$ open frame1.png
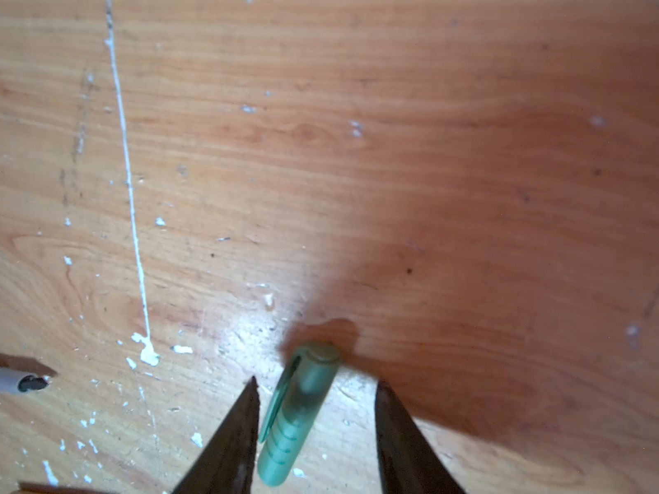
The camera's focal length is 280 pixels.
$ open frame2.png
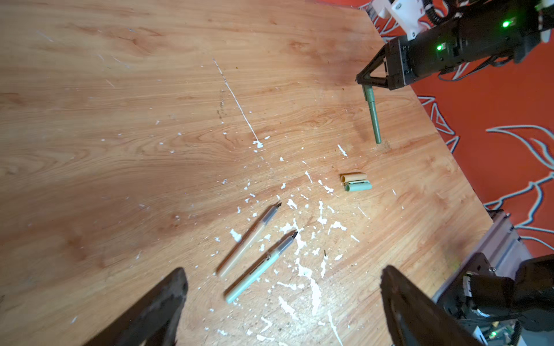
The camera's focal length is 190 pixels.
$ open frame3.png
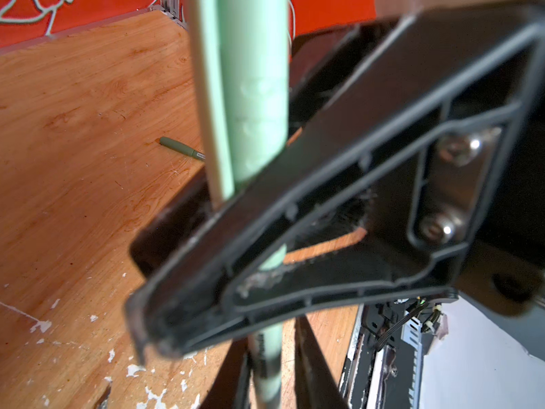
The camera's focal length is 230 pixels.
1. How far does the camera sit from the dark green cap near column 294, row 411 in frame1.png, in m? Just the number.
0.096
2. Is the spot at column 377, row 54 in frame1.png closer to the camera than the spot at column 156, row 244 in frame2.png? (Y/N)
Y
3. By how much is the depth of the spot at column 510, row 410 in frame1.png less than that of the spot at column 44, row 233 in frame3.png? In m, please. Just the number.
0.196
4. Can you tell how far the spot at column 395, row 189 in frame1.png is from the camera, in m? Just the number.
0.084
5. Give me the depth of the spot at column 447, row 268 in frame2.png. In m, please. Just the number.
0.392
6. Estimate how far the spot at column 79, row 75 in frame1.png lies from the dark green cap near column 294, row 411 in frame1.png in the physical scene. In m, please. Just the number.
0.146
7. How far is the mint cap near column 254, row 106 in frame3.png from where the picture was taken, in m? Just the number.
0.038
